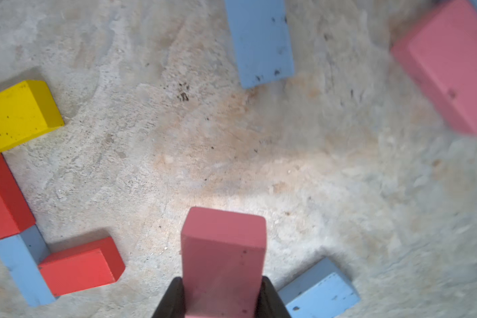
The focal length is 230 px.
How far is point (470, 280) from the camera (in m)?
0.152
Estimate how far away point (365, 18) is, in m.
0.124
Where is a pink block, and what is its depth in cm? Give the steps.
Position in the image: (222, 236)
Edge pixels: (182, 273), (260, 284)
Span in the image = √((260 - 182)² + (284 - 273)²) = 79 px
True span ≈ 2.8 cm
Distance from the camera = focal length × true span / span in the image = 230 × 2.8 / 79 = 8.2 cm
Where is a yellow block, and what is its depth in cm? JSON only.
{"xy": [11, 117], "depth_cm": 15.0}
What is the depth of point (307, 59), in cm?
13.2
